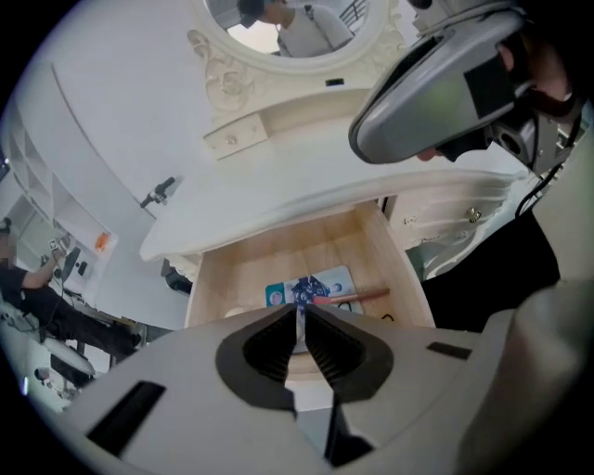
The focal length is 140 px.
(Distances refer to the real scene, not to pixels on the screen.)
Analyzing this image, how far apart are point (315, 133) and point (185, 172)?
0.569m

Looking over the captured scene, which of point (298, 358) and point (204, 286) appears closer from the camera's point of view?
point (298, 358)

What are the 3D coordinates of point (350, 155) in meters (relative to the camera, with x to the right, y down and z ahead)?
(0.077, -0.120, 0.188)

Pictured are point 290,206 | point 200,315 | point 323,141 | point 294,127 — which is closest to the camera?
point 290,206

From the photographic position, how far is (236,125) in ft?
0.932

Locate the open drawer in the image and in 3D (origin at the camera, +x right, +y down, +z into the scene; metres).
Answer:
[278,255], at (-0.041, 0.042, 0.280)

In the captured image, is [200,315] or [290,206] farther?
[200,315]

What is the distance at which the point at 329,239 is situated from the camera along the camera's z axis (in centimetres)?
27.4

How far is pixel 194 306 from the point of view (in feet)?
0.574

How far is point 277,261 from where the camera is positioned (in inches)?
10.77

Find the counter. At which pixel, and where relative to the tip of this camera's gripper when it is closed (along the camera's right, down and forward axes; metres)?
(306, 176), offset (0.002, -0.131, 0.069)

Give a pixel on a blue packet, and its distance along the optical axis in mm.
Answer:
(311, 286), 227 mm

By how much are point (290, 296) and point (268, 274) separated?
64 mm

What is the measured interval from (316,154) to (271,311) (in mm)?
230

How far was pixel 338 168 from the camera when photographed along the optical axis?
0.571ft

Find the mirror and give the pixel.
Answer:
(278, 23)

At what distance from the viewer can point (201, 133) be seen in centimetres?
37.6

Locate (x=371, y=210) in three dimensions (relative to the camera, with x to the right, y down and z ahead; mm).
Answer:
(112, -39, 202)

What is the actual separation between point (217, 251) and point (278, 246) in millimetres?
126

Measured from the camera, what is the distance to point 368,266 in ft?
0.732

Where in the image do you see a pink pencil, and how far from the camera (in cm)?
(357,296), 19.5 cm

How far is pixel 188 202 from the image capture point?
24.9cm
